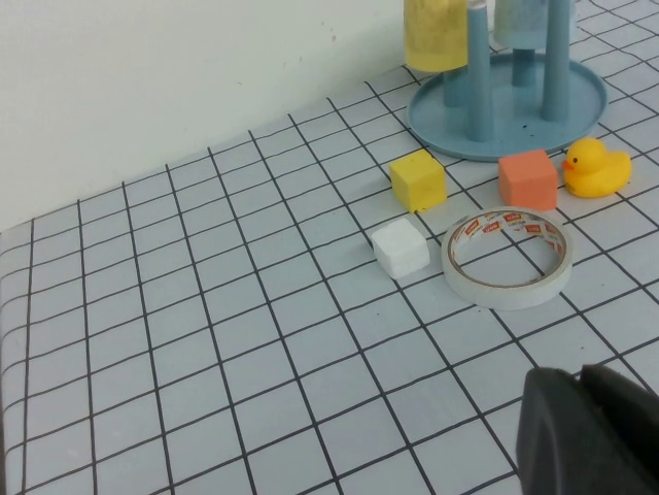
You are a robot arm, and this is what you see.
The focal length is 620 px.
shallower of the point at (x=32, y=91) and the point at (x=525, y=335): The point at (x=525, y=335).
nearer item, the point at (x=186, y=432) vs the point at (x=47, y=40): The point at (x=186, y=432).
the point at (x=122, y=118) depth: 643 millimetres.
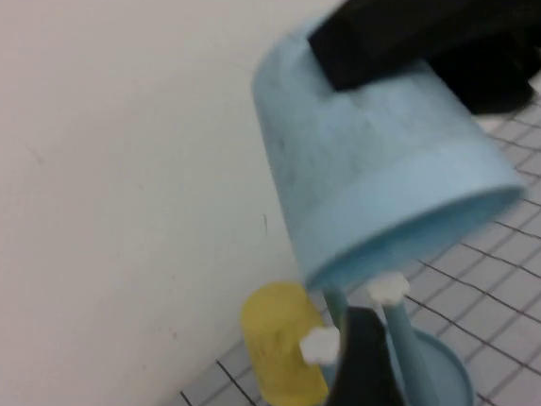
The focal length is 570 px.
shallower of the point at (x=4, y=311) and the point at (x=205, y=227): The point at (x=4, y=311).
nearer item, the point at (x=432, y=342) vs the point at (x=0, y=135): The point at (x=0, y=135).
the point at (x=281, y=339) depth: 443 millimetres.
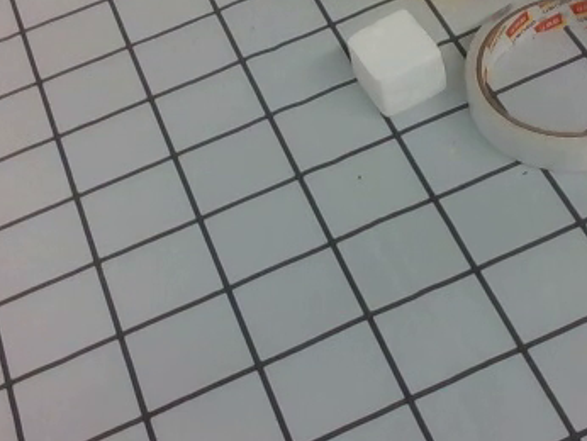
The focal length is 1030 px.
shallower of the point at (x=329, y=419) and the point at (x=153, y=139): The point at (x=329, y=419).
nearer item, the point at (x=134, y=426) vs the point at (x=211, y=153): The point at (x=134, y=426).
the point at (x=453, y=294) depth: 416 millimetres.
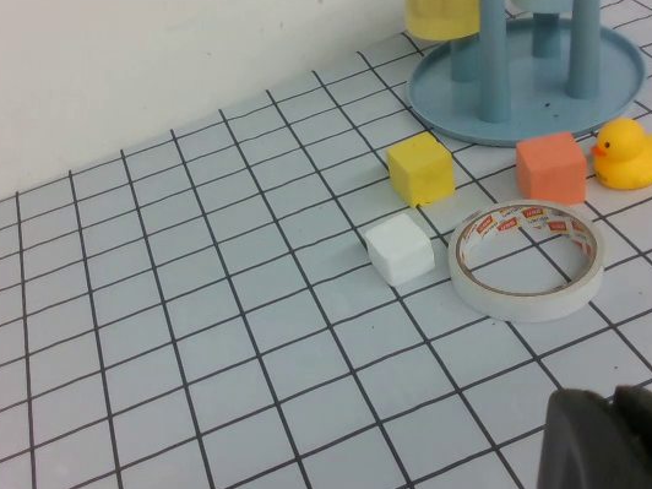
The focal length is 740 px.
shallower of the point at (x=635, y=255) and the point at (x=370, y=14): The point at (x=635, y=255).
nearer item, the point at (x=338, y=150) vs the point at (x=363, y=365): The point at (x=363, y=365).
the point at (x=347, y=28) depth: 727 millimetres.
